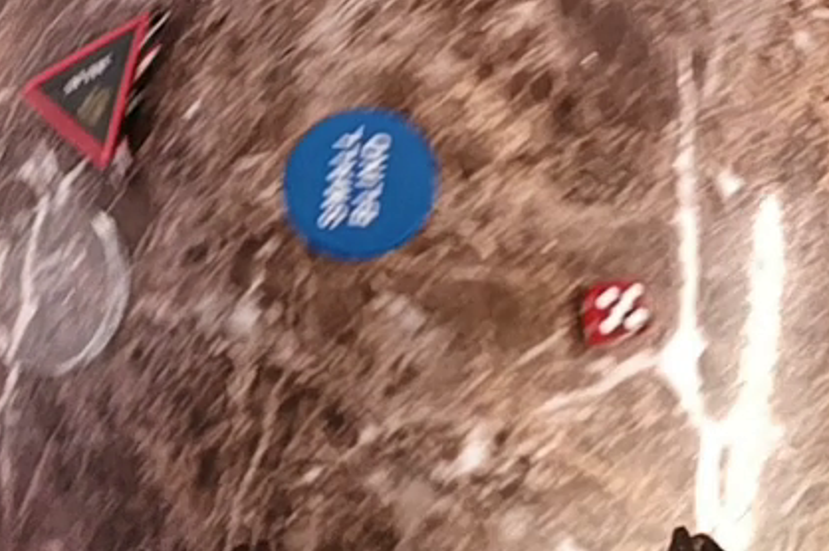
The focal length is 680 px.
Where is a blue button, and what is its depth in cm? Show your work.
Pixel: (361, 173)
Opposite edges: (284, 184), (437, 184)
Apparent size = 437 − 284 = 153 px
True size ≈ 4.9 cm
Depth = focal length × true size / apparent size = 680 × 4.9 / 153 = 21.8 cm
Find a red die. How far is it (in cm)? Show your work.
Pixel: (613, 314)
Opposite edges: (582, 319), (646, 305)
Apparent size = √((646 − 582)² + (319 − 305)²) = 66 px
True size ≈ 1.8 cm
Depth = focal length × true size / apparent size = 680 × 1.8 / 66 = 18.5 cm
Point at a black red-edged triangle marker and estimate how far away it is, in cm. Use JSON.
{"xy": [88, 94], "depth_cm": 21.9}
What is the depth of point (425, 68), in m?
0.222
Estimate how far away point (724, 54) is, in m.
0.217
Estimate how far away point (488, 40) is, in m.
0.224
